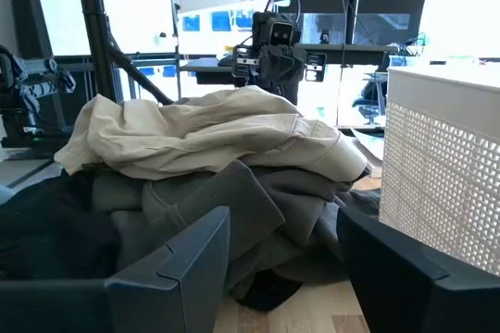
Using the gripper's own axes, the move from the fingertips to the black fabric at 49,240 is 7.3 in left, 3.5 in down and 4.6 in forward.
For the fingers to line up with the beige garment at 157,142, the hand should shift 4.5 in left.
The forward distance from the fingertips along the gripper's axis to the beige garment at 157,142 is 8.4 in.
